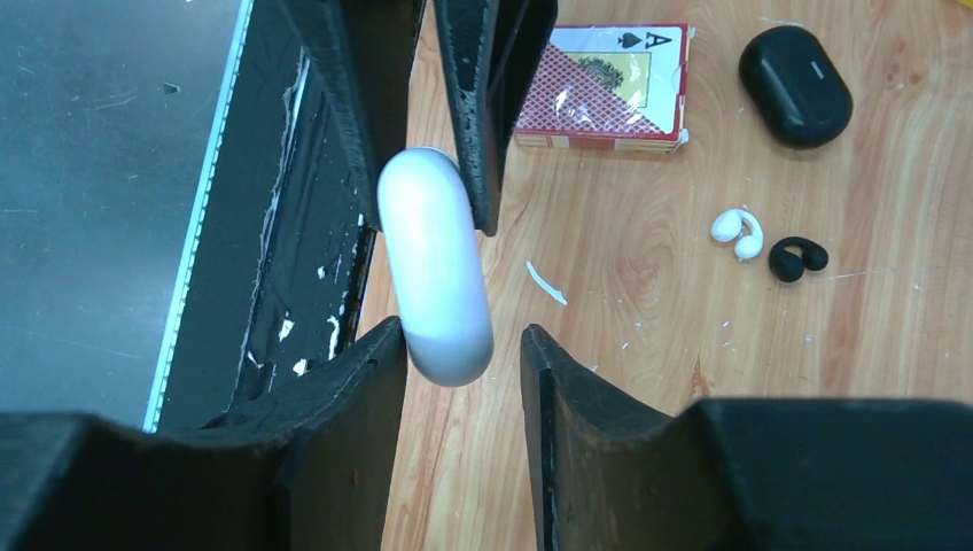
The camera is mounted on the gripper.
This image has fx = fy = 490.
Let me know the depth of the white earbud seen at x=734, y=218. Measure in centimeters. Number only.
25.6
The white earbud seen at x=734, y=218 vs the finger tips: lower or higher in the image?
higher
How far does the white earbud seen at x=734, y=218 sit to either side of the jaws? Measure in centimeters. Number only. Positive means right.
13.8
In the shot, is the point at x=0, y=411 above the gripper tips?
no
